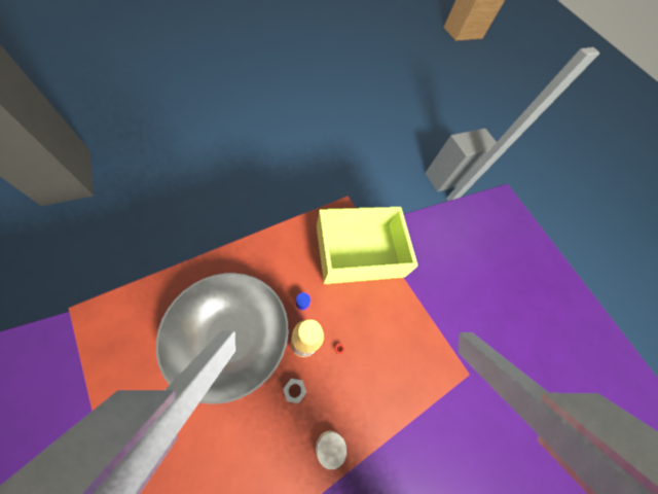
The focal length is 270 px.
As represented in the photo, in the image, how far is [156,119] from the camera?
67.12 inches

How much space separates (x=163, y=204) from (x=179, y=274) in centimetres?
117.4

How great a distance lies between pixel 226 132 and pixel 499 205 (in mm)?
1631

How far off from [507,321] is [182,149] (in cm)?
179.4

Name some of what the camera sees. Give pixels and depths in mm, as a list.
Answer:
- bin [364, 244]: 580 mm
- nut [299, 396]: 429 mm
- cap [302, 301]: 485 mm
- bottle [307, 337]: 359 mm
- bowl [215, 314]: 474 mm

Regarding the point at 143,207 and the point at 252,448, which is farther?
the point at 143,207

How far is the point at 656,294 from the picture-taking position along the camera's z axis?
1692 mm

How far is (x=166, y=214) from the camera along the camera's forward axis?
1.442 m

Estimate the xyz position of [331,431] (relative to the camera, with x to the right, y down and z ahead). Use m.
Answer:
(0.004, 0.284, 0.423)

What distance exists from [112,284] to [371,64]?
240.3 cm

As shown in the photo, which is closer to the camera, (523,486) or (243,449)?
(243,449)

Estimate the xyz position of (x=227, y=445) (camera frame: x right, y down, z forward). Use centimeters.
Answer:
(-14.9, 29.1, 40.3)

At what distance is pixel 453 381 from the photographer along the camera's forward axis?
0.490 m

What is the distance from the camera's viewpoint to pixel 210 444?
40.1cm

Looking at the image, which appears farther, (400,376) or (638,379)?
(638,379)

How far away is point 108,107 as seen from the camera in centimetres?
169.1

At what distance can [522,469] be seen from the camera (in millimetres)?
447

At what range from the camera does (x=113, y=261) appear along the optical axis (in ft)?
4.260
